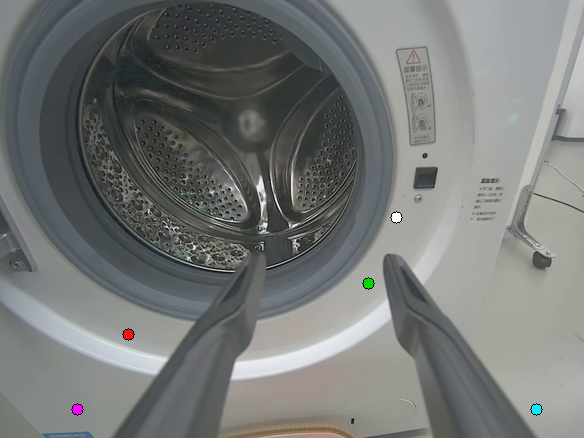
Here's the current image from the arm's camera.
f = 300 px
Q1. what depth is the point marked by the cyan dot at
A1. 47 cm

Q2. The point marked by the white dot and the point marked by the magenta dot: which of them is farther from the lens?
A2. the point marked by the magenta dot

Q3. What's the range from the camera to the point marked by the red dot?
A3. 34 cm

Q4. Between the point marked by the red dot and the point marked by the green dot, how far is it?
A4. 27 cm

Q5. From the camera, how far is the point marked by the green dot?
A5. 32 cm

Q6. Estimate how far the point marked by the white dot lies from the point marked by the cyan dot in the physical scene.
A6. 53 cm

